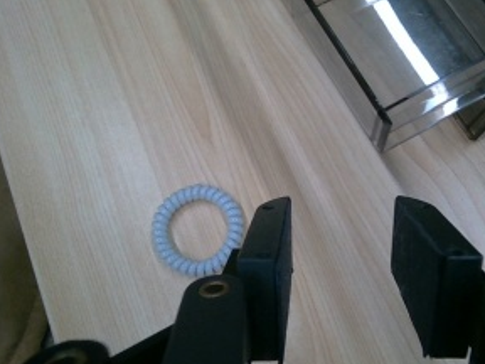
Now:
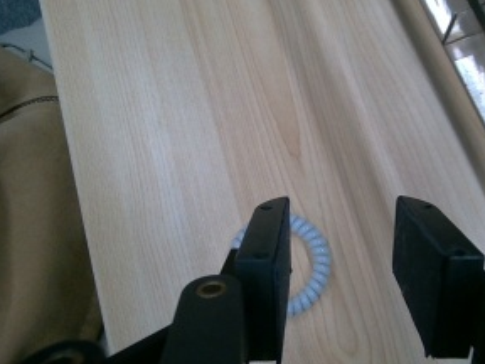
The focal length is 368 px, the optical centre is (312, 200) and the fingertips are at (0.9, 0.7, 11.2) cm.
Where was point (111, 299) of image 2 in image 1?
[50, 282]
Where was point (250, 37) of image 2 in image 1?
[159, 41]
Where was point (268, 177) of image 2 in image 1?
[184, 157]
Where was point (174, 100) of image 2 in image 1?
[95, 102]
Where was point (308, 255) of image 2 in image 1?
[225, 220]
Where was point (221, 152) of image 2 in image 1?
[140, 141]
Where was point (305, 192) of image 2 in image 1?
[217, 166]
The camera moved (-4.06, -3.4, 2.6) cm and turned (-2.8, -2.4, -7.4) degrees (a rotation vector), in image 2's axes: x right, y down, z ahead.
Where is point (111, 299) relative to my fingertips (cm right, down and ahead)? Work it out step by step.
Same point in image 1: (50, 282)
Lens distortion: small
Without the rotation = (50, 282) rotated by (2.8, 2.4, 7.4) degrees = (67, 229)
Shift in y = 229 - 299 = -70 px
Pixels from centre = 229 - 200 = 29 px
Depth = (focal length · move down - pixels from centre · move ahead) / shift = (368 · (-3.4) - 29 · 2.6) / (-70) = (-1251.2 - 75.4) / (-70) = -1326.6 / (-70) = 19.0 cm
Right of the camera ≈ -10.5 cm
Down from the camera ≈ 5.2 cm
Offset = (right, down, depth) - fingertips = (-10.5, 5.2, 19.0) - (0.9, 0.7, 11.2) = (-11.4, 4.5, 7.8) cm
Between the fingers? no
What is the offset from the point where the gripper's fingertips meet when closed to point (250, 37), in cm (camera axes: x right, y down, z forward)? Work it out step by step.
Same point in image 1: (159, 41)
Lens distortion: small
Without the rotation = (159, 41) rotated by (2.8, 2.4, 7.4) degrees = (196, 4)
Shift in x = 196 - 250 = -54 px
Pixels from centre = 196 - 312 = -116 px
Depth = (focal length · move right - pixels from centre · move ahead) / shift = (368 · (-4.06) - (-116) · 2.6) / (-54) = (-1494.08 - (-301.6)) / (-54) = -1192.48 / (-54) = 22.1 cm
Right of the camera = (x - centre x) · depth / focal length = (250 - 312) · 22.1 / 368 = -3.7 cm
Down from the camera = (y - centre y) · depth / focal length = (37 - 200) · 22.1 / 368 = -9.8 cm
Offset = (right, down, depth) - fingertips = (-3.7, -9.8, 22.1) - (0.9, 0.7, 11.2) = (-4.6, -10.5, 10.9) cm
Between the fingers? no
